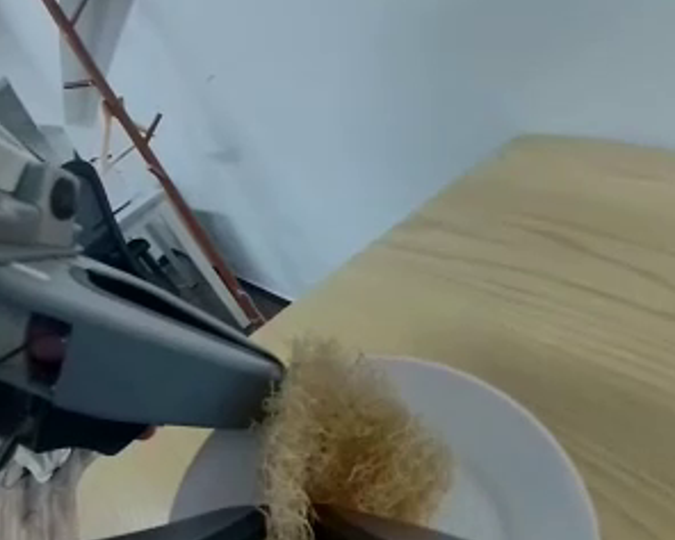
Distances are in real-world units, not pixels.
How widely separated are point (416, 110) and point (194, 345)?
1.683 feet

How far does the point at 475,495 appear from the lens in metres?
0.120

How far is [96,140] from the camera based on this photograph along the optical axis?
2.170 meters

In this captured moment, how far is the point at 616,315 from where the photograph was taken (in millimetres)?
168

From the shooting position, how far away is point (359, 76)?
538 millimetres

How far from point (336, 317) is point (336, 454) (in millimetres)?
155

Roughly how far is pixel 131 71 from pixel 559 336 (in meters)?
1.517

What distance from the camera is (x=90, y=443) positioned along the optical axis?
0.374 feet

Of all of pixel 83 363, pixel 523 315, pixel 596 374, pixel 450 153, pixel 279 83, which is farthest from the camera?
pixel 279 83

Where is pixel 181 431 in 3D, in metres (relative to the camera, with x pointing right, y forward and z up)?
(-0.108, 0.204, -0.110)

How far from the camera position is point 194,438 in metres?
0.197

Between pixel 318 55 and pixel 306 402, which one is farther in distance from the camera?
pixel 318 55

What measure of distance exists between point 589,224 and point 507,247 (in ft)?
0.220

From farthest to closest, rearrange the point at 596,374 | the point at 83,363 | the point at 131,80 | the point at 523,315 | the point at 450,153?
the point at 131,80, the point at 450,153, the point at 523,315, the point at 596,374, the point at 83,363

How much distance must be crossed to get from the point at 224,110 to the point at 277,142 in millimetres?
207

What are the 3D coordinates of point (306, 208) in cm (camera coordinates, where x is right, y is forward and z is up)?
(-8.0, 92.3, 16.5)

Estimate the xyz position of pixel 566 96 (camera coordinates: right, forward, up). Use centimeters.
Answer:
(25.0, 34.0, 19.6)

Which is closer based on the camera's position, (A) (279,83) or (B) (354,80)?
(B) (354,80)

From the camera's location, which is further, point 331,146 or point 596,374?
point 331,146

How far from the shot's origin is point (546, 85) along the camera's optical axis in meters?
0.350

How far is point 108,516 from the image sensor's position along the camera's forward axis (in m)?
0.158

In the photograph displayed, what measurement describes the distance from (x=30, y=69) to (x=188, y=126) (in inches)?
83.00

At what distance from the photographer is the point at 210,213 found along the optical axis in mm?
1508
